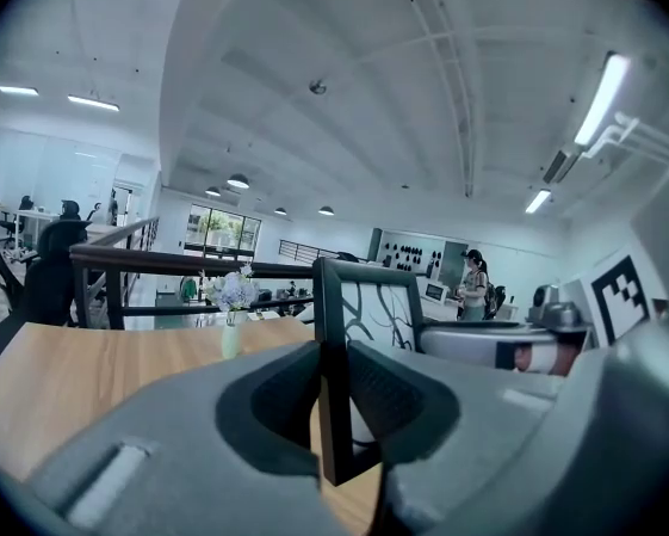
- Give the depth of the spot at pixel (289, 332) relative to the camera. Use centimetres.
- 81.9 centimetres from the camera.
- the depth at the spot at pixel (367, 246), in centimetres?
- About 611.4 centimetres from the camera.
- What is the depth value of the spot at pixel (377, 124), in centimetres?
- Depth: 271.7 centimetres.
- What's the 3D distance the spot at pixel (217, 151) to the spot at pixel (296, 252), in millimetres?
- Around 4466 millimetres, point to point.
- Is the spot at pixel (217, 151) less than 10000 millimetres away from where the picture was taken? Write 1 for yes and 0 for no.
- 1
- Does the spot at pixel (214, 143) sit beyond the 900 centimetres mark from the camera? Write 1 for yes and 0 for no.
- 0
